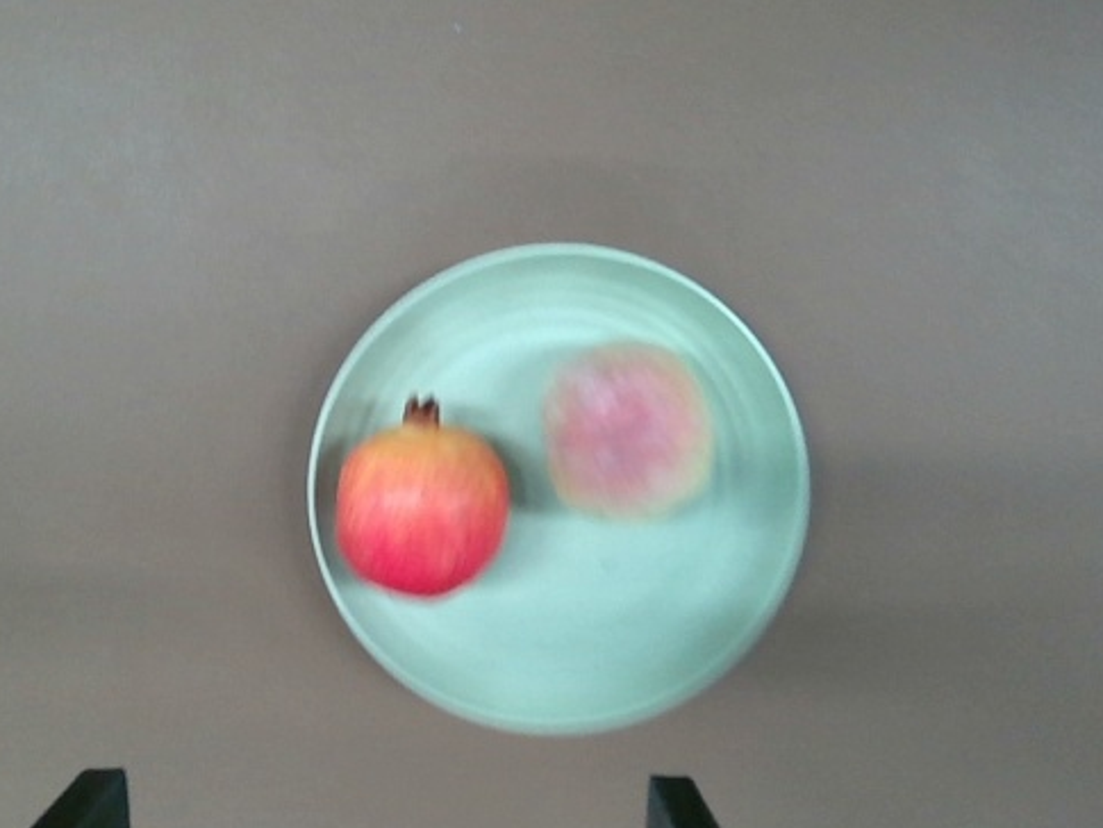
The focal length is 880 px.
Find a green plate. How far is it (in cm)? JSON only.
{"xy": [596, 624], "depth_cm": 43.1}
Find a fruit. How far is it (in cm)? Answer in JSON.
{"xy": [426, 483], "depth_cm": 34.5}
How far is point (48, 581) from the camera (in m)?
0.448
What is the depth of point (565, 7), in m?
0.385
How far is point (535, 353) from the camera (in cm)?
40.8
